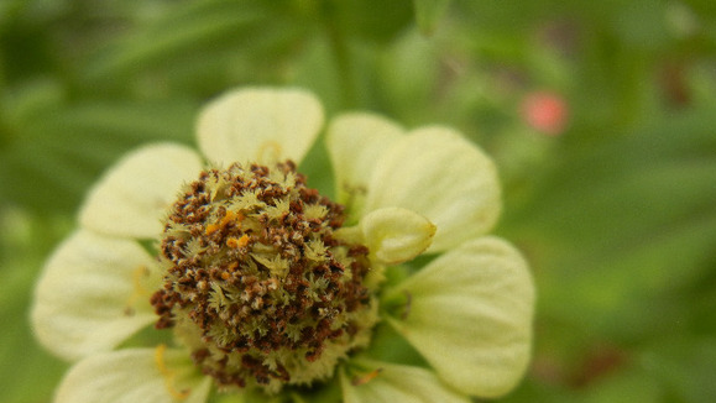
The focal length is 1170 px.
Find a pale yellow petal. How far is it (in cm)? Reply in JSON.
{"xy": [471, 315], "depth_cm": 7.9}
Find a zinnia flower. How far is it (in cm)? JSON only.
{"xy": [285, 314], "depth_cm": 7.7}
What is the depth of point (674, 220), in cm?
10.6
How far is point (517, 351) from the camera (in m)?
0.078
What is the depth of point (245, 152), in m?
0.088
